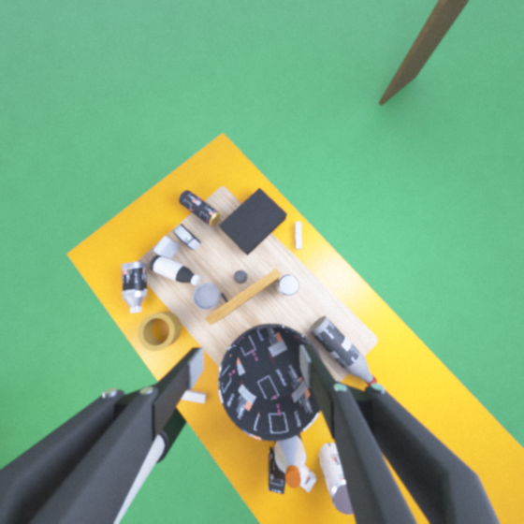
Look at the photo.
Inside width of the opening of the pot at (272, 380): 9.7 inches
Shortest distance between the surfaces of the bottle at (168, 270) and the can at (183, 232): 2.1 inches
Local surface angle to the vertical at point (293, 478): 90 degrees
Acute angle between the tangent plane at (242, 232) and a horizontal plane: 0 degrees
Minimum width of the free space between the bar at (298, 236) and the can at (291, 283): 3.8 inches
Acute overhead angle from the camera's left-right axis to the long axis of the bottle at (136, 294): 82 degrees
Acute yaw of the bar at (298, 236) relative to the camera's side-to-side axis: 90 degrees
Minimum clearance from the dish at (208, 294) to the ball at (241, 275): 2.3 inches
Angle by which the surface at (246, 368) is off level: 0 degrees
